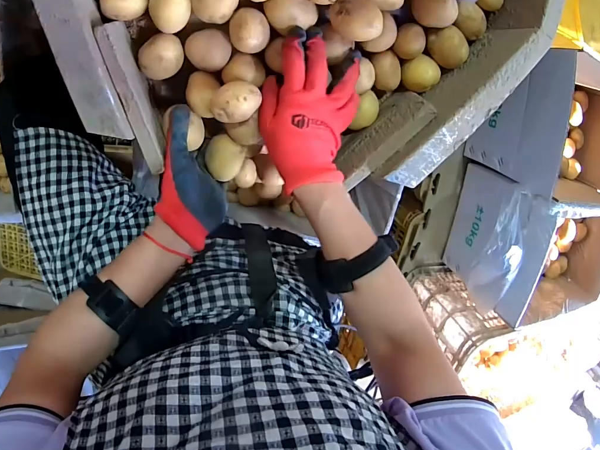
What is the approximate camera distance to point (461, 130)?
368mm

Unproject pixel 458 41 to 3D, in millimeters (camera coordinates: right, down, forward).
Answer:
(200, -205, 362)

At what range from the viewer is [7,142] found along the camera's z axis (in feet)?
1.197

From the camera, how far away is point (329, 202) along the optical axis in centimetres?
36.5

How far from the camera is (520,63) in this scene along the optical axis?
0.332 meters

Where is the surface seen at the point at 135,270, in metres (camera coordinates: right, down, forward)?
(-0.159, 0.049, 0.329)

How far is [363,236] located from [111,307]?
0.262 m

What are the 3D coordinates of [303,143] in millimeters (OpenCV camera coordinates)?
(4, -82, 362)

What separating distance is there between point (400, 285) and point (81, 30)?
0.381 m

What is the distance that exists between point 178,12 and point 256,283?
309 millimetres

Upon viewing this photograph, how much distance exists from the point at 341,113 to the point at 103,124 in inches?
9.47

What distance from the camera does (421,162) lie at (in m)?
0.384

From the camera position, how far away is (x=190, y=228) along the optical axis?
1.185 ft

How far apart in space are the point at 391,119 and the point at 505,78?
153 millimetres

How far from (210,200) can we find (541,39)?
1.443 ft

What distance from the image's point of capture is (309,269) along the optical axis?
16.15 inches

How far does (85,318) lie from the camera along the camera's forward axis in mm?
298

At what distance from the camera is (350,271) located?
36.5 centimetres
